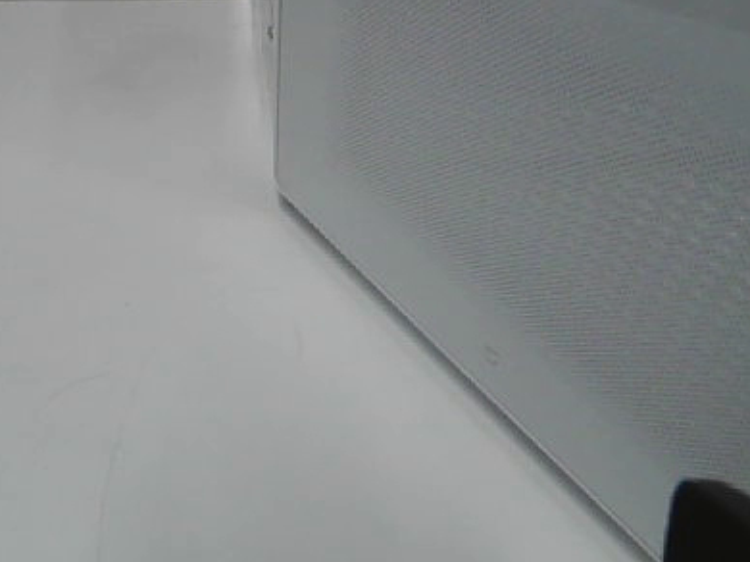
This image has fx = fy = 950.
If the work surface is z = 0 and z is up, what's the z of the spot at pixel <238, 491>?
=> 0.0 centimeters
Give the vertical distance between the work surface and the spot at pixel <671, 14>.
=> 21.6 centimeters
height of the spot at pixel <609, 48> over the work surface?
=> 19.6 centimeters
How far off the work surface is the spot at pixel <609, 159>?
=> 16.1 centimeters
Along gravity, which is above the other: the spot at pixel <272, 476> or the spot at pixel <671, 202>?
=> the spot at pixel <671, 202>
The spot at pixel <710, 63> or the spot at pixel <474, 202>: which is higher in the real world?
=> the spot at pixel <710, 63>
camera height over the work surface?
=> 36.1 centimeters
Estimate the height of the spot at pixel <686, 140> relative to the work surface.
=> 18.3 centimeters
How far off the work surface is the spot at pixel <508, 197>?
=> 11.8 centimeters
